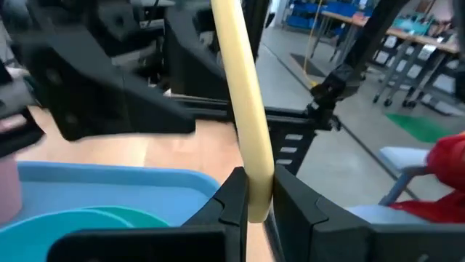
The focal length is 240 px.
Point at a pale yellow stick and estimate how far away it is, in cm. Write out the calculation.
Position in the image: (229, 22)
Edge pixels: (234, 111), (263, 106)
Apparent size = sqrt((263 - 234)**2 + (111 - 106)**2) = 29 px
Real size ~ 1.2 cm
Depth = focal length * real size / apparent size = 240 * 1.2 / 29 = 9.9 cm
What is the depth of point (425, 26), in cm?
334.3
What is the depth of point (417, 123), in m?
3.373
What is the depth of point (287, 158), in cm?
67.0
